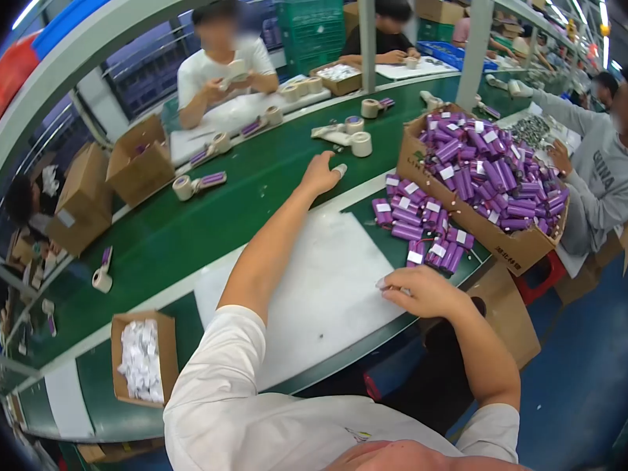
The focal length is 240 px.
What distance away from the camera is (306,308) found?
429 millimetres

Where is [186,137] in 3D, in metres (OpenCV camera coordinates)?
(-0.498, -0.378, 0.789)

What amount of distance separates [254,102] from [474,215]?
88.3 cm

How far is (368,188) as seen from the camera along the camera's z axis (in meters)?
0.585

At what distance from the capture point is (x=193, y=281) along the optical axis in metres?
0.509

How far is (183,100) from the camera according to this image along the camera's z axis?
83.5 cm

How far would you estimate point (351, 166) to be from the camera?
641mm

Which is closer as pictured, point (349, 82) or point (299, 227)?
point (299, 227)

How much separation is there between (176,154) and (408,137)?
2.552ft

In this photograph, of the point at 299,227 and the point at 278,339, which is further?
the point at 299,227

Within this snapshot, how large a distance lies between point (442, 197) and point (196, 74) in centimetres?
103.4

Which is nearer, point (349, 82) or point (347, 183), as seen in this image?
point (347, 183)

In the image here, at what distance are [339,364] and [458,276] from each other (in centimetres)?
31.4

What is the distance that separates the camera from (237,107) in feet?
2.812

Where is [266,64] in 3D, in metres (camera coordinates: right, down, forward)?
(-0.227, -0.782, 0.888)

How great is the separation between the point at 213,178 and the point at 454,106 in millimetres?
712

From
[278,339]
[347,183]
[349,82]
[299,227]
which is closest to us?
[278,339]

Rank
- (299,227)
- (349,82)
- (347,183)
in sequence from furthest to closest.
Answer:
(349,82) → (347,183) → (299,227)

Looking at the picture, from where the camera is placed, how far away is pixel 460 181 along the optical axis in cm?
41.9

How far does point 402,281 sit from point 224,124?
0.835 metres

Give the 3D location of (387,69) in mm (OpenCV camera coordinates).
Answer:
(368, -851, 983)

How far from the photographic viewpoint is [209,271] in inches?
19.99

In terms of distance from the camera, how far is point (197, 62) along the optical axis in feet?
2.412
